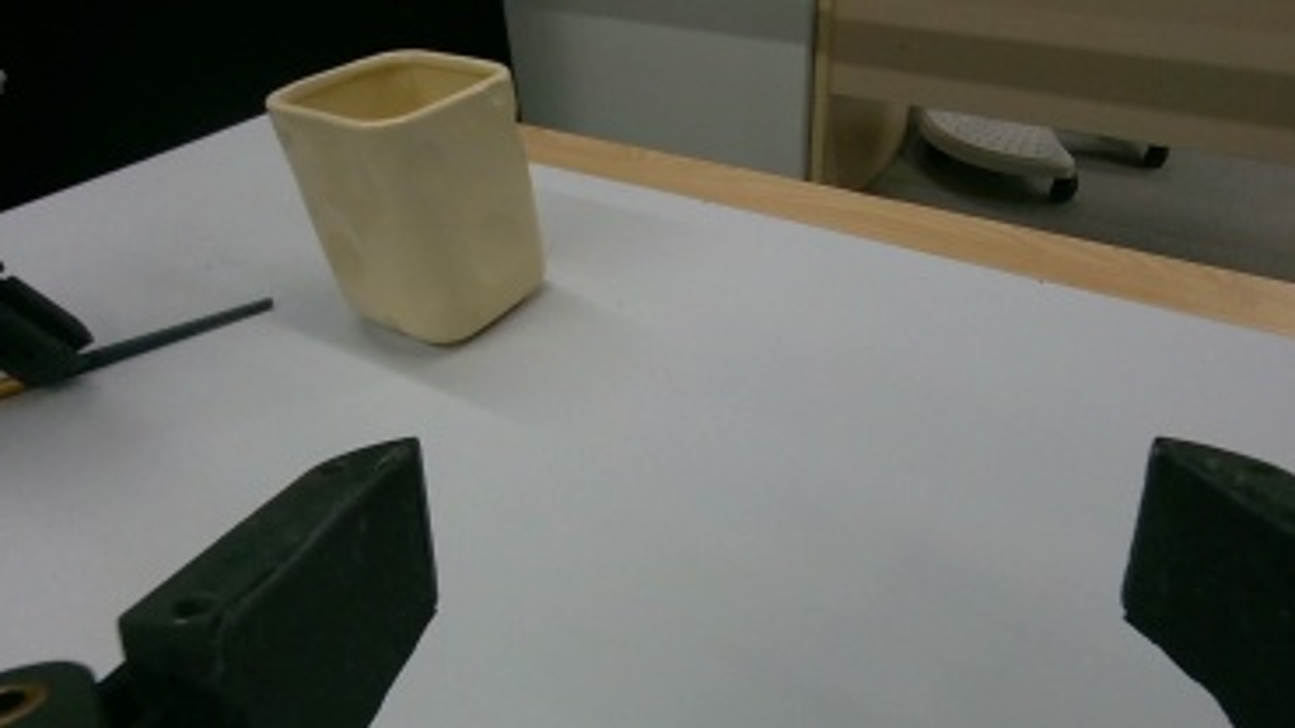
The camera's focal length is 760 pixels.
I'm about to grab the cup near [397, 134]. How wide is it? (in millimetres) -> 100 mm
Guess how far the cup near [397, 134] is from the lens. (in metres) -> 0.287 m
